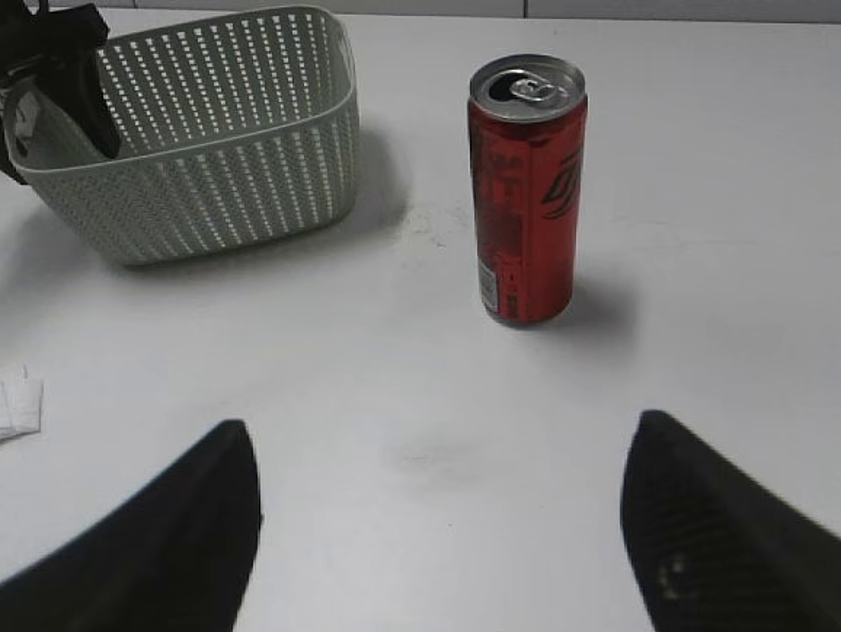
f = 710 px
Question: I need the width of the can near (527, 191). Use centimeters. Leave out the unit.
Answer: 5.1

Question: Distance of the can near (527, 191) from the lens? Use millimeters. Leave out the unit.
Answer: 323

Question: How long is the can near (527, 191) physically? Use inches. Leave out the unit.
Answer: 5.6

